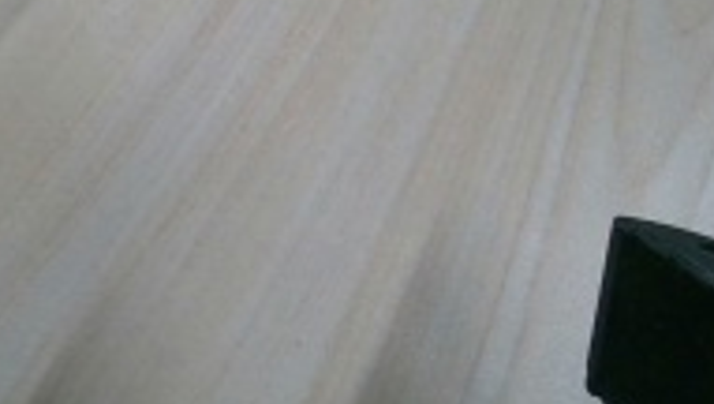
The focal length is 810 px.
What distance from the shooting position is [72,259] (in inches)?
4.91

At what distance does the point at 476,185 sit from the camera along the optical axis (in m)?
0.15

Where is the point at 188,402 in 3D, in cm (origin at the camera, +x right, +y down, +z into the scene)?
(-2.5, 3.0, 12.0)

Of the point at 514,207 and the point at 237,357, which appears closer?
the point at 237,357

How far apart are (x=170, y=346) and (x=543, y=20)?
98 millimetres

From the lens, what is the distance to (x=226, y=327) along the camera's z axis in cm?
12.6

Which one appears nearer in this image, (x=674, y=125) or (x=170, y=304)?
(x=170, y=304)

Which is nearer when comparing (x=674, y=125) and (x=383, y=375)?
(x=383, y=375)

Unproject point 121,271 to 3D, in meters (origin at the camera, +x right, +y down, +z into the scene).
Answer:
(-0.038, 0.011, 0.126)

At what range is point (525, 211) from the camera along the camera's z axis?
0.15 m

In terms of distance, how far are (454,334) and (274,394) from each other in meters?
0.03

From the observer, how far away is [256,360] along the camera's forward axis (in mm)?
125

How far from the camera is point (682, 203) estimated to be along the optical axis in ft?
0.51

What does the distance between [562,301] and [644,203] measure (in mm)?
26

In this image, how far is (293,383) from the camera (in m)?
0.12

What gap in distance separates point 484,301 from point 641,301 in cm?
5.9

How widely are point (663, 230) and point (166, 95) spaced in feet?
0.29

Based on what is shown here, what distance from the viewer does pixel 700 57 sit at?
0.17m

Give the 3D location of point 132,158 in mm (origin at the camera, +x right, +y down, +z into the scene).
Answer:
(-38, -7, 135)

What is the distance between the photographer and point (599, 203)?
6.01 inches
